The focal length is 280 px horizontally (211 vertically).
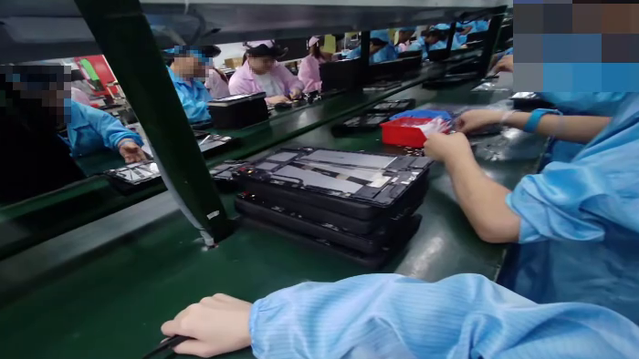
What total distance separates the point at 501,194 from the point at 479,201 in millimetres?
27

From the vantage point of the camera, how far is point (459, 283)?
0.870ft

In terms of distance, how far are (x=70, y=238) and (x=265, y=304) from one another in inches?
19.70

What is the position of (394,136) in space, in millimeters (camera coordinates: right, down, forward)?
(189, -148, 851)

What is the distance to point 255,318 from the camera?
0.245 meters

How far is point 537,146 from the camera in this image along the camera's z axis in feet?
2.649

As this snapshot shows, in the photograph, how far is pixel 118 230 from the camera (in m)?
0.498

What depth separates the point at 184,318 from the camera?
9.50 inches

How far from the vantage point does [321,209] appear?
0.360 meters

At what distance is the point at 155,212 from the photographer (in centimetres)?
57.3

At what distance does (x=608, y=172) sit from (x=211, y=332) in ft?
1.465

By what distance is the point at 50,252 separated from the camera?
431 mm

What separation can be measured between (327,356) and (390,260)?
19.3cm

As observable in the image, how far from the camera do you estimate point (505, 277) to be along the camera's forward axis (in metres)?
0.554

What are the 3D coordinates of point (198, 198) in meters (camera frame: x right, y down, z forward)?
(-0.176, 0.036, 0.384)

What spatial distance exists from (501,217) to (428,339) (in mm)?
244

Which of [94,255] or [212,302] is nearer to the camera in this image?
[212,302]

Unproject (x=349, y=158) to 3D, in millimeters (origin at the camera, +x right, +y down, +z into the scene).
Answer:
(39, -37, 446)

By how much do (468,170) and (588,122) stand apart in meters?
0.424
